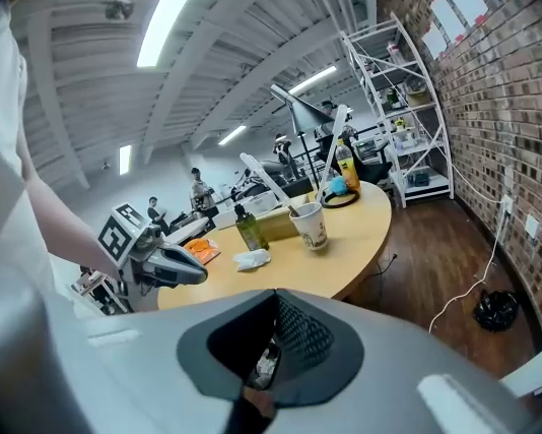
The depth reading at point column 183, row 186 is 4.32 meters.
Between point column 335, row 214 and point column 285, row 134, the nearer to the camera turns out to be point column 335, row 214.
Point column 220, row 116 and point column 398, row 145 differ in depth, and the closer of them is point column 398, row 145.
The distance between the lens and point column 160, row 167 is 3.94 meters.
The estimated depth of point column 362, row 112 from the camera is 3.63 meters.
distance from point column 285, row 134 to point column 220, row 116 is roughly 2.26 meters
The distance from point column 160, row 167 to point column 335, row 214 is 5.16 meters.
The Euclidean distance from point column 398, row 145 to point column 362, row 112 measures 3.61 meters.
